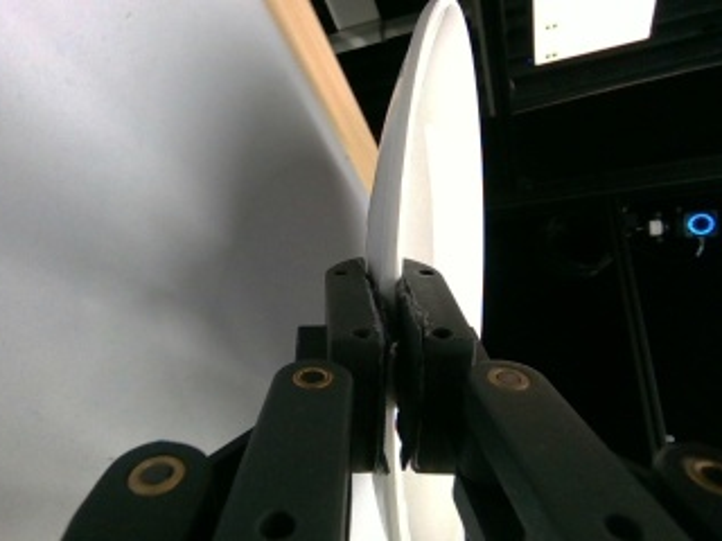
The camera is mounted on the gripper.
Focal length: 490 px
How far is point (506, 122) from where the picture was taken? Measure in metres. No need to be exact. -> 1.47 m
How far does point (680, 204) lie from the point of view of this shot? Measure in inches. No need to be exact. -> 54 in
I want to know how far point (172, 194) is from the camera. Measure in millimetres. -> 131 mm
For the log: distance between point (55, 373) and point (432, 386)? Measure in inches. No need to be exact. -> 3 in
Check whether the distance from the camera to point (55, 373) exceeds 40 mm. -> Yes
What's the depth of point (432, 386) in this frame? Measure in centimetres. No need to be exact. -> 8 cm
